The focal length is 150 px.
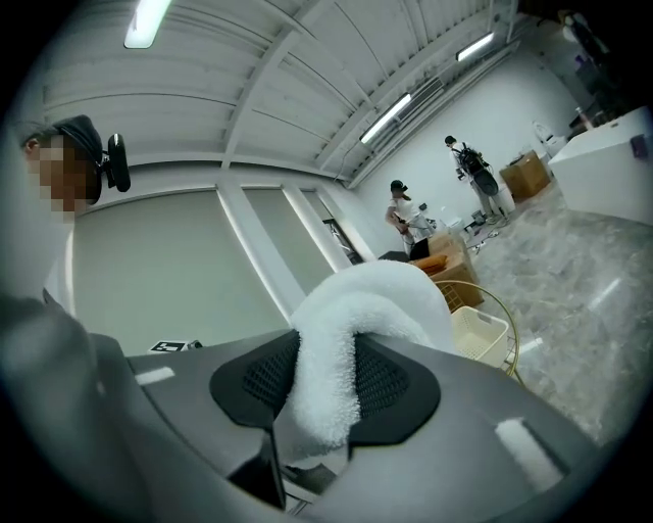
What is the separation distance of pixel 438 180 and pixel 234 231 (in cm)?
387.5

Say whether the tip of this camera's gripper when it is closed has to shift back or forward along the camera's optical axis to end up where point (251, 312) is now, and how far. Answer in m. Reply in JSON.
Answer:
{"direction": "forward", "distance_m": 1.055}

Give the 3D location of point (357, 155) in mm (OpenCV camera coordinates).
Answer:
(676, -2354, 3169)

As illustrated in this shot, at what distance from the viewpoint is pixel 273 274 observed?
1303 mm

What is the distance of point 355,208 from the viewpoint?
3.236 metres

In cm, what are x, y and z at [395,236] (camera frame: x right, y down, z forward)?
(166.1, -50.4, 362.0)

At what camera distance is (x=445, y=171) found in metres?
2.576

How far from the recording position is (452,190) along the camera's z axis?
262.1 centimetres

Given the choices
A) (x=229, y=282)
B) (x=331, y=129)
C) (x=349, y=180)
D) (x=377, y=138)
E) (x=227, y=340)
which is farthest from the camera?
(x=349, y=180)

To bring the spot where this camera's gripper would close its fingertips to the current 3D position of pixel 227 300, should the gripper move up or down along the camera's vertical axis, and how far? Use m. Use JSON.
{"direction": "down", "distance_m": 0.301}

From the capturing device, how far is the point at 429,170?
2.764 metres

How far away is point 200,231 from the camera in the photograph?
116.7 cm

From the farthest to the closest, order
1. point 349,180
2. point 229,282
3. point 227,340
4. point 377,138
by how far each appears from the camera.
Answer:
point 349,180
point 377,138
point 229,282
point 227,340

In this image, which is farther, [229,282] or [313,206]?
[313,206]

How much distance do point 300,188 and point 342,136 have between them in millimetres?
1150

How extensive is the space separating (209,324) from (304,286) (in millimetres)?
982

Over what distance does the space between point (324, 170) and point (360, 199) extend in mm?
1432

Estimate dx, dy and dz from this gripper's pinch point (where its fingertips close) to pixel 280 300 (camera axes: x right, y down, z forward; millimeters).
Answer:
(-428, 343, 1204)

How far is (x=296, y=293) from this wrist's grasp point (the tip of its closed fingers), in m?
1.303

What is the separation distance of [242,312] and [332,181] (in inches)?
124.22

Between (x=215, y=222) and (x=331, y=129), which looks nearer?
(x=215, y=222)

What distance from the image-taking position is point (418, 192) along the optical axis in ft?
9.984

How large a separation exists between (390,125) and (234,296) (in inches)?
159.67

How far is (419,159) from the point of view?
279.4 centimetres

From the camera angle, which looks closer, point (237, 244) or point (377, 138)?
point (237, 244)

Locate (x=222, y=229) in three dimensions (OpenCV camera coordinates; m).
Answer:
(-1.049, -0.272, 1.335)

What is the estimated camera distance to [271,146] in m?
1.803
